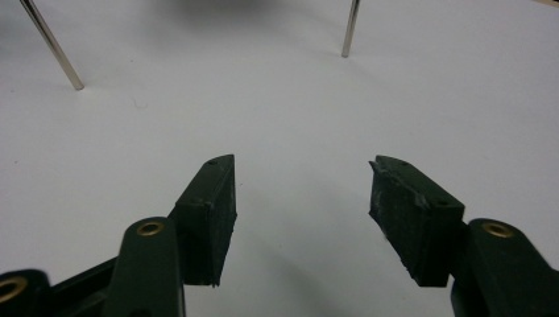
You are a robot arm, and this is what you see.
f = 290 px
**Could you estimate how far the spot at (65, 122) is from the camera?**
About 19.0 cm.

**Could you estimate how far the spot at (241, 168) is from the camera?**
About 17.3 cm.

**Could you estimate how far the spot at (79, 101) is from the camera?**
About 20.3 cm.

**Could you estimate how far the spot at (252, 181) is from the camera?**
About 16.8 cm.

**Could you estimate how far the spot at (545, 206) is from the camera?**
About 16.7 cm.

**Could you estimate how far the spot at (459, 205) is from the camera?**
About 6.7 cm.

